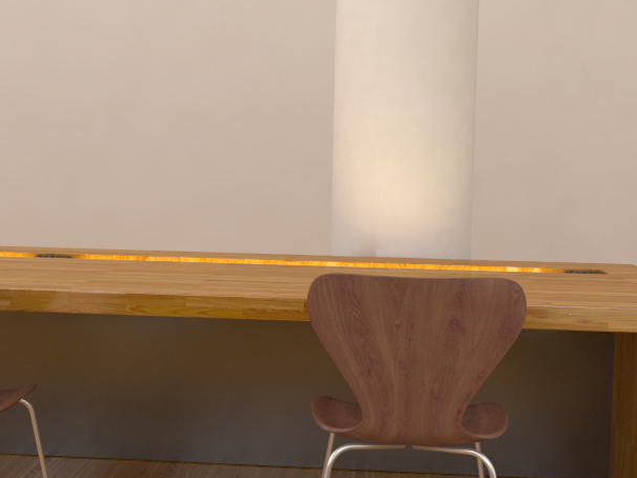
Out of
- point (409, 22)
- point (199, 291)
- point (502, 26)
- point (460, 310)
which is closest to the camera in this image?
point (460, 310)

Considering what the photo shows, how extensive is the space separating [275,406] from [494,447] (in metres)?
0.63

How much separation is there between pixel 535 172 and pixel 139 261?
8.05 ft

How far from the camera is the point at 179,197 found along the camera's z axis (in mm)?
4454

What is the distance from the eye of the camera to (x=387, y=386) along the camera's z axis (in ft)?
5.59

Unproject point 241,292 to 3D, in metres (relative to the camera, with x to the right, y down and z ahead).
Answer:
(-0.16, 0.11, 1.95)

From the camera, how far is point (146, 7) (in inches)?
172

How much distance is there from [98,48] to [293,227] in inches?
49.6

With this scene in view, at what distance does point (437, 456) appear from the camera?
266cm

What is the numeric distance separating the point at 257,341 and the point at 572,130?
228 centimetres

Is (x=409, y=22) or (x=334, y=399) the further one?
(x=409, y=22)

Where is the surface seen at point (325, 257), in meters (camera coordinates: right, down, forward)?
(0.02, 0.05, 2.61)

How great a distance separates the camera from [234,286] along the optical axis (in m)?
2.02

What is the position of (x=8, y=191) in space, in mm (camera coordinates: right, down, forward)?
(-1502, -233, 4500)

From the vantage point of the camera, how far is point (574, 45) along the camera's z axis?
14.0 feet

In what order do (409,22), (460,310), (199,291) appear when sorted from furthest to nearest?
1. (409,22)
2. (199,291)
3. (460,310)

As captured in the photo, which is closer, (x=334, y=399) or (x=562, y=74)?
(x=334, y=399)

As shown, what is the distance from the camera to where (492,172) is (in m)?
4.36

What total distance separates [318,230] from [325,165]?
0.31 metres

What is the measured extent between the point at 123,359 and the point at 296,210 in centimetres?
187

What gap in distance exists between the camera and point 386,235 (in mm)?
2669

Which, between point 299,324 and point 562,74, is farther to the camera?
point 562,74

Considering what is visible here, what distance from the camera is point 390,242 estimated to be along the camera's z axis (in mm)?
2670
